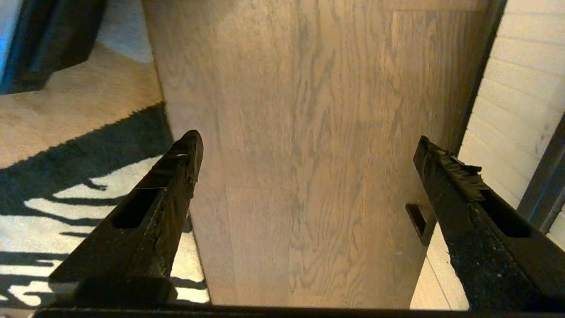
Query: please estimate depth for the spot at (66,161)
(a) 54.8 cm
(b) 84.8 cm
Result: a
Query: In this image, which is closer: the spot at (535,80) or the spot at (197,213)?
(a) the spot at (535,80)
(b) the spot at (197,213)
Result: a
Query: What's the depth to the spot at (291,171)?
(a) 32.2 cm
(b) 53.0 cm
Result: b
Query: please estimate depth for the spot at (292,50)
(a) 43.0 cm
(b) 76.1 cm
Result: a
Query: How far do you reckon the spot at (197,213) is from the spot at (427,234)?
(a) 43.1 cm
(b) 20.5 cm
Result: a
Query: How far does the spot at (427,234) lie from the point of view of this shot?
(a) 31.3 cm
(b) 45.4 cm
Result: b
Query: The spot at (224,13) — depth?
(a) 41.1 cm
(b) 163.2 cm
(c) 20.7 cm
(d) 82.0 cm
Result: a
